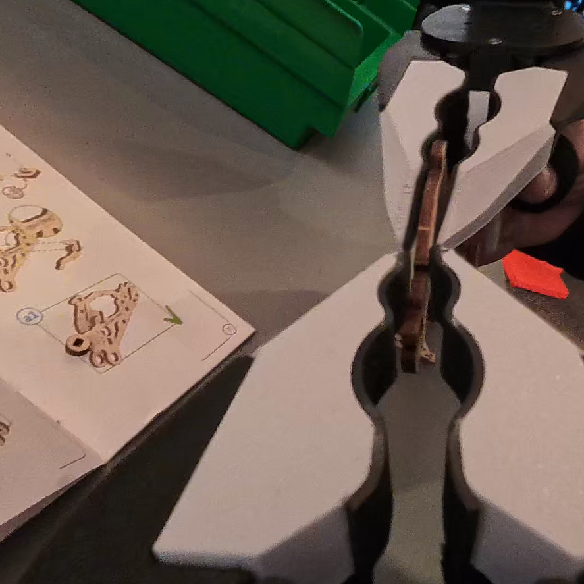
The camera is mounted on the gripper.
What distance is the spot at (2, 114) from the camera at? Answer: 29.9 cm
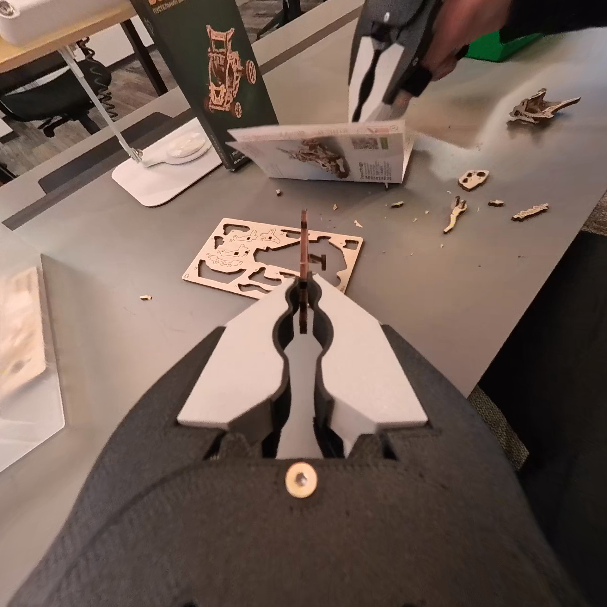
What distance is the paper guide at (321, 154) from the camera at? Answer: 25.4 cm
